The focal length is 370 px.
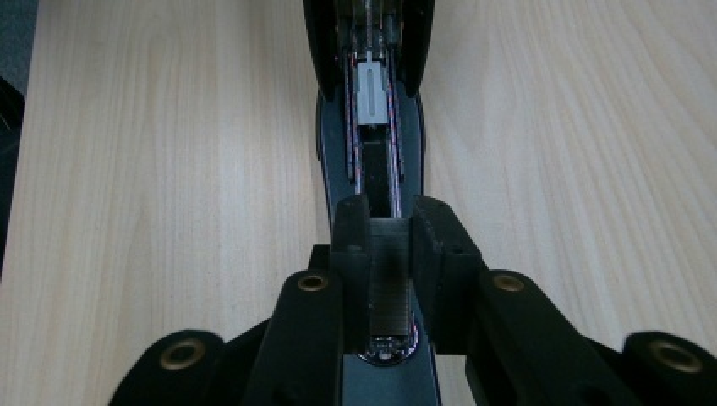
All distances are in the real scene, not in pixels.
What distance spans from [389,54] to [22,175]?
196 millimetres

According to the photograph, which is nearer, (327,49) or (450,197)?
(327,49)

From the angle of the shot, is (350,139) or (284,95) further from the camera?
(284,95)

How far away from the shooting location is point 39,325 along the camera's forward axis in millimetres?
170

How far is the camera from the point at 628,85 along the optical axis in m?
0.193

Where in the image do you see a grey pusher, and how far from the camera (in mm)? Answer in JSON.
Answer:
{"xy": [372, 90], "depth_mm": 148}

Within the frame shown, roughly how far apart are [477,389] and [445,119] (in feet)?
0.478

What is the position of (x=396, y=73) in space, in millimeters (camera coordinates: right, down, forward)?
(18, -59, 167)

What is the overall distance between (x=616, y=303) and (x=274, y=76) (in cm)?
20.2

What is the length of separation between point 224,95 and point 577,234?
0.633ft

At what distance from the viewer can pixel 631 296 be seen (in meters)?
0.167

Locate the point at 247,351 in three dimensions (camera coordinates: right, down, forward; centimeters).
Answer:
(-2.0, 2.6, 6.5)

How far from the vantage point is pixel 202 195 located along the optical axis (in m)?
0.184

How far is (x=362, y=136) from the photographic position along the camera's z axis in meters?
0.151

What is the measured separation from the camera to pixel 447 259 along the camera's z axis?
0.076 m

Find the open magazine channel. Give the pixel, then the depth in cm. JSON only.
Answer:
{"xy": [374, 159], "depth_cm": 14.9}

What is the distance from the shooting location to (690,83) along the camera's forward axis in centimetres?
19.2

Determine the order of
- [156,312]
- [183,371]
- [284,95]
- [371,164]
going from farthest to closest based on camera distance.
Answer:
1. [284,95]
2. [156,312]
3. [371,164]
4. [183,371]

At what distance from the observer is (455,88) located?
0.640ft
